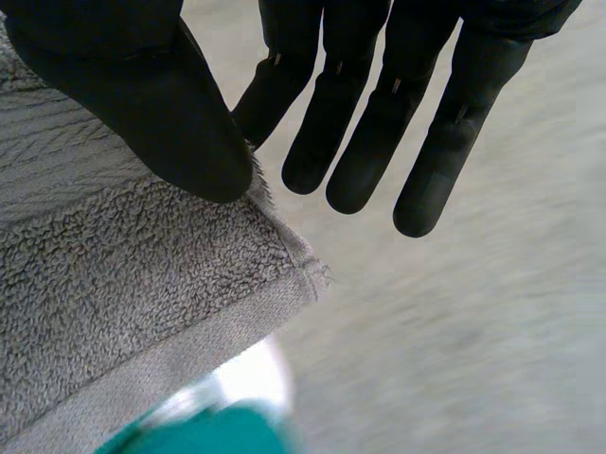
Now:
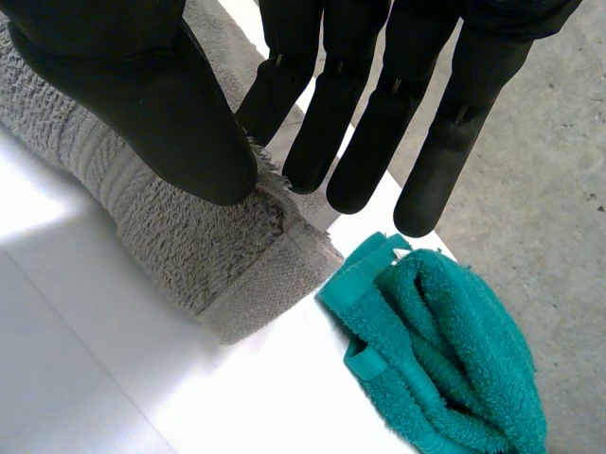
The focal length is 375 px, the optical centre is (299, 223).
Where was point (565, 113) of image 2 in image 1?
[386, 227]
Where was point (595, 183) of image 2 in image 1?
[405, 297]
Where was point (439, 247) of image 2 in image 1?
[256, 346]
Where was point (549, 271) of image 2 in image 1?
[361, 378]
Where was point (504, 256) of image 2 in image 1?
[321, 358]
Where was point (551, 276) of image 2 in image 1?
[363, 383]
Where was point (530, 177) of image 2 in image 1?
[352, 282]
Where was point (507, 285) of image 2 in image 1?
[323, 388]
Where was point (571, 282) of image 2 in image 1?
[379, 390]
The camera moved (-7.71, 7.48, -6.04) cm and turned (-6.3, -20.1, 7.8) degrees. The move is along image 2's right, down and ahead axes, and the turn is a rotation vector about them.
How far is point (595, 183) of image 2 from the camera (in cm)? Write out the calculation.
Same point in image 1: (405, 297)
Lens distortion: small
With the camera's turn undone = (405, 297) rotated by (6.3, 20.1, -7.8) degrees = (575, 237)
Disparity in y = 237 − 183 = 54 px
Pixels from centre = 237 − 223 = 14 px
Depth = (focal length × move down − pixels from centre × move ahead) ÷ disparity = (375 × 7.48 − 14 × (-6.04)) ÷ 54 = (2805 − (-84.56)) ÷ 54 = 2889.56 ÷ 54 = 53.5 cm
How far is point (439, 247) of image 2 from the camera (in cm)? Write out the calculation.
Same point in image 1: (256, 346)
Lens distortion: small
With the camera's turn undone = (256, 346) rotated by (6.3, 20.1, -7.8) degrees = (403, 300)
Disparity in y = 300 − 247 = 53 px
Pixels from centre = 300 − 223 = 77 px
Depth = (focal length × move down − pixels from centre × move ahead) ÷ disparity = (375 × 7.48 − 77 × (-6.04)) ÷ 53 = (2805 − (-465.08)) ÷ 53 = 3270.08 ÷ 53 = 61.7 cm
